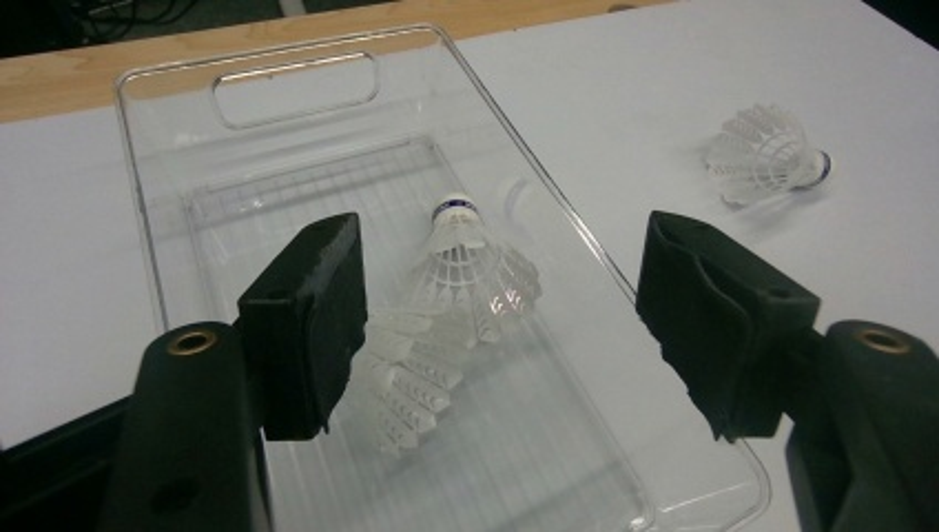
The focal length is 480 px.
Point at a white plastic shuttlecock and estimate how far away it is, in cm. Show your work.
Location: (765, 160)
Opposite edges: (751, 109), (778, 191)
Size in the image = sqrt((778 - 751)**2 + (191 - 109)**2) = 86 px
Physical size ~ 6.0 cm
Depth = focal length * physical size / size in the image = 480 * 6.0 / 86 = 33.5 cm
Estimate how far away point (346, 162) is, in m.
0.299
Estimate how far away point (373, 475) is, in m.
0.204
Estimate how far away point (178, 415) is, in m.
0.059
